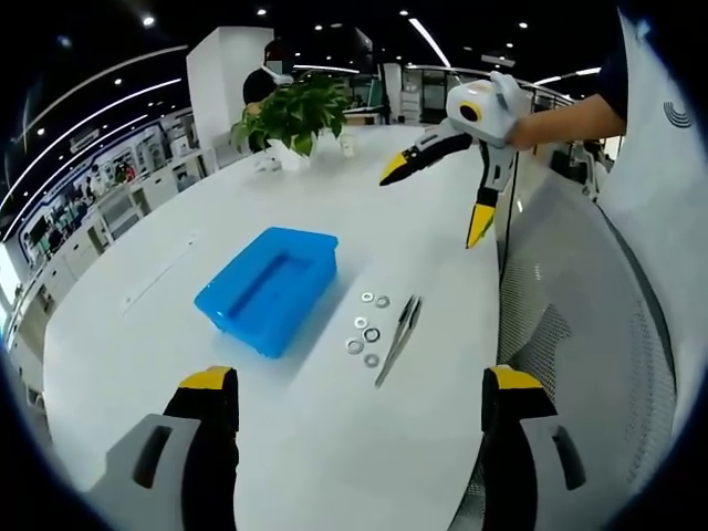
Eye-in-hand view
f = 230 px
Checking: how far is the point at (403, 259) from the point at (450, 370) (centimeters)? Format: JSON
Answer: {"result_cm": 17.9}
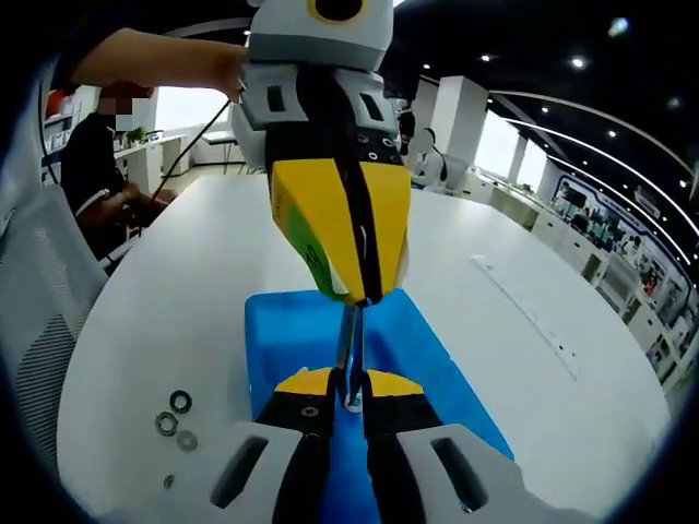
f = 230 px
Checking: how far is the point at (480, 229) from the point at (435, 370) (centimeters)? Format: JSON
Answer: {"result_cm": 53.3}
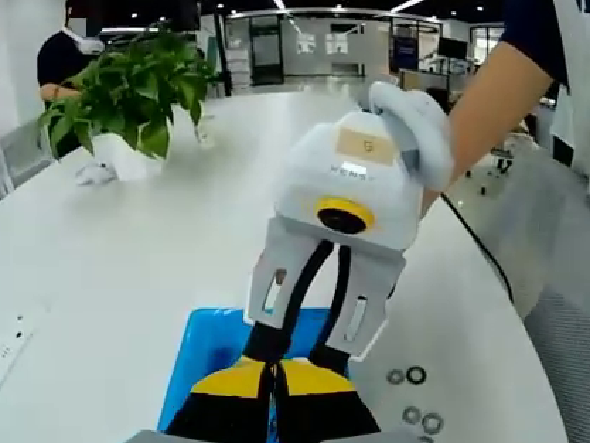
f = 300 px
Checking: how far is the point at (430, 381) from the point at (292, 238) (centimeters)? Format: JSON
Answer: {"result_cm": 18.0}
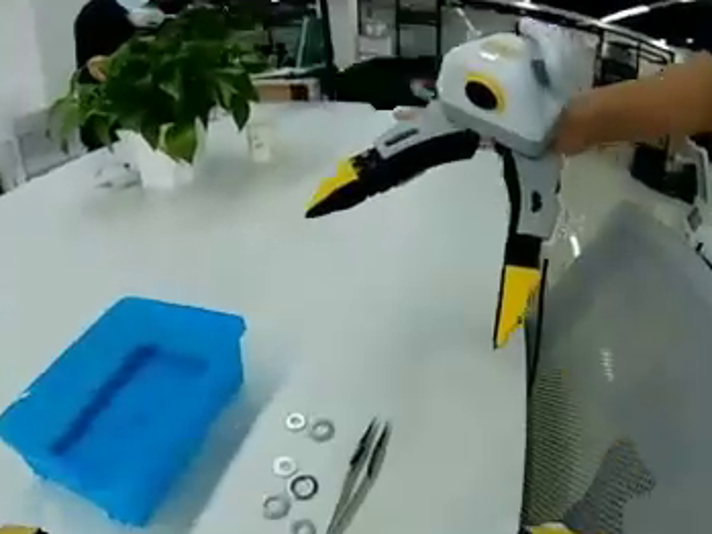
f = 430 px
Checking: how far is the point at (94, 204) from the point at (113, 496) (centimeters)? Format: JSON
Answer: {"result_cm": 67.6}
